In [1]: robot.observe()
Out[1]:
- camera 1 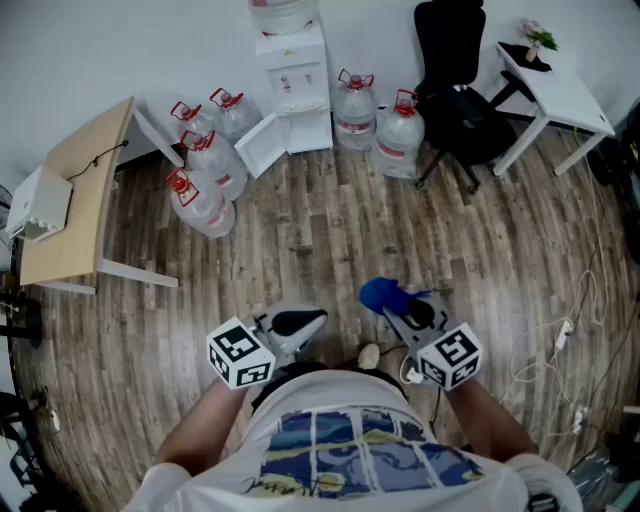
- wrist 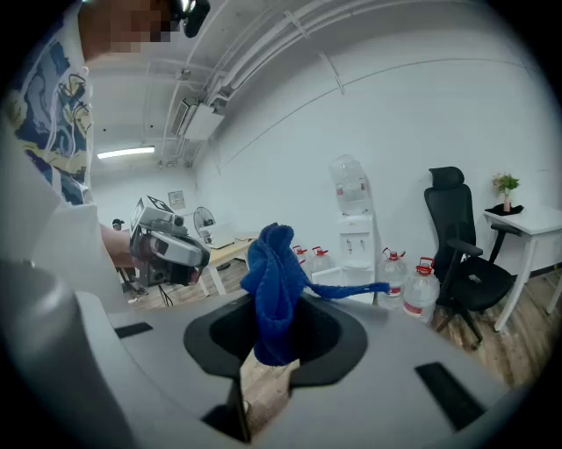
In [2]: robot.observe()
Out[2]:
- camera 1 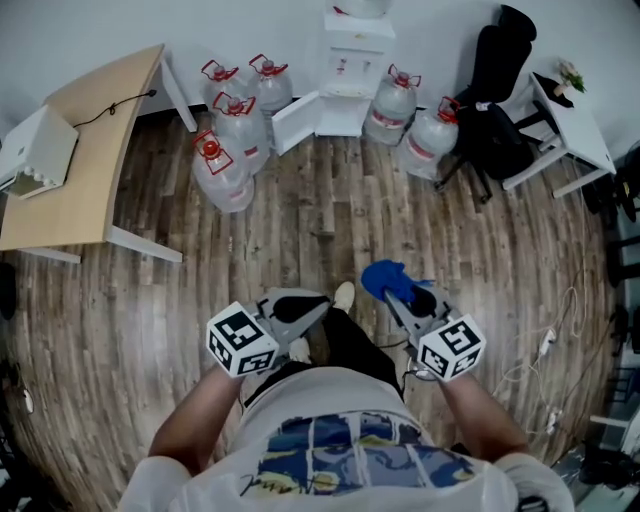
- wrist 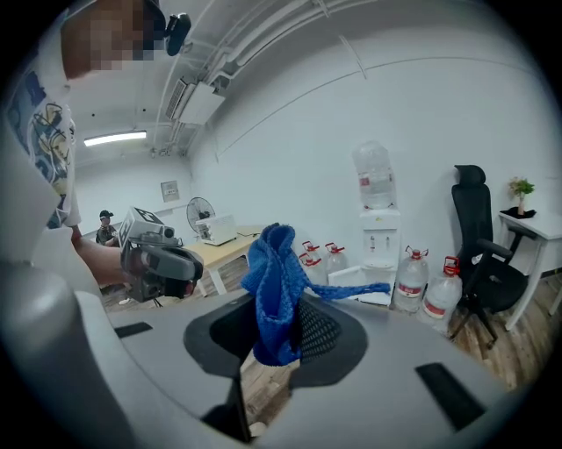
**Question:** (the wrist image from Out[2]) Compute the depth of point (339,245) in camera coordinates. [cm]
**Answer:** approx. 129.1 cm

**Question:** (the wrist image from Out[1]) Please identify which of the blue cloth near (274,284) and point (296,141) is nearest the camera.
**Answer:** the blue cloth near (274,284)

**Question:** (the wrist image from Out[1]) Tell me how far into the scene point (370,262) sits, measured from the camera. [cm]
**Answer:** approx. 95.6 cm

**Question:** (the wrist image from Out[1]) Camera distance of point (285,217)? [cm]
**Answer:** approx. 174.3 cm

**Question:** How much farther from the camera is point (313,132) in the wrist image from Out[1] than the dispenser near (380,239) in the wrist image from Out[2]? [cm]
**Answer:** 40.7 cm

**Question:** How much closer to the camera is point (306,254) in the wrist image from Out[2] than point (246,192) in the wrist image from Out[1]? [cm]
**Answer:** 77.9 cm

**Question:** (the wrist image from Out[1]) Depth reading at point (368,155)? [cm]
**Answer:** approx. 99.1 cm

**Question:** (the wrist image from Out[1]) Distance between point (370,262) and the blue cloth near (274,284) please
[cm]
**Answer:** approx. 118.2 cm

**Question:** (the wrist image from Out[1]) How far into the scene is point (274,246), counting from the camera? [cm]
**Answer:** approx. 10.7 cm

